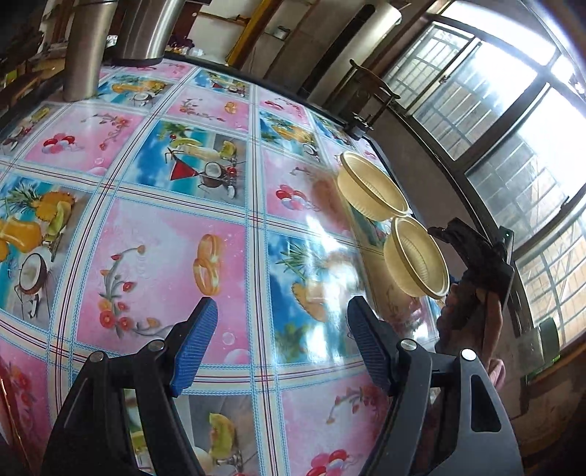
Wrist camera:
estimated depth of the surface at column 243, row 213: 22 centimeters
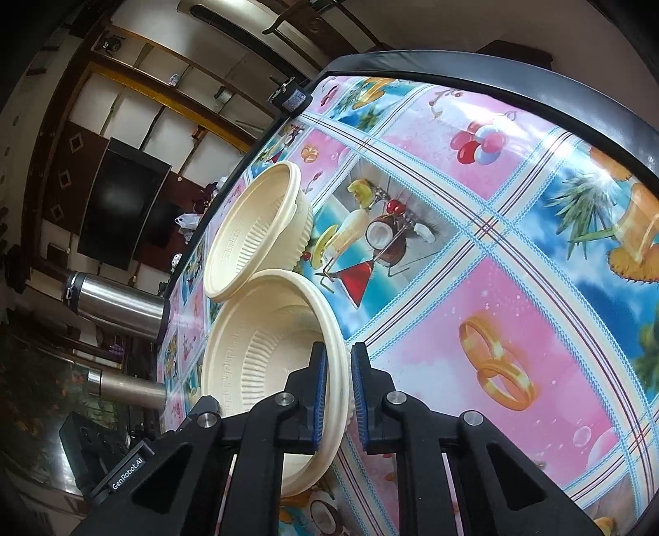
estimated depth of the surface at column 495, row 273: 11 centimeters
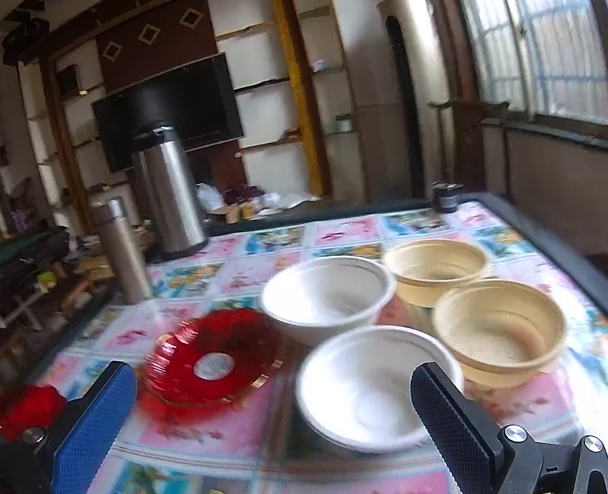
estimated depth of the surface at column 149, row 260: 71 centimeters
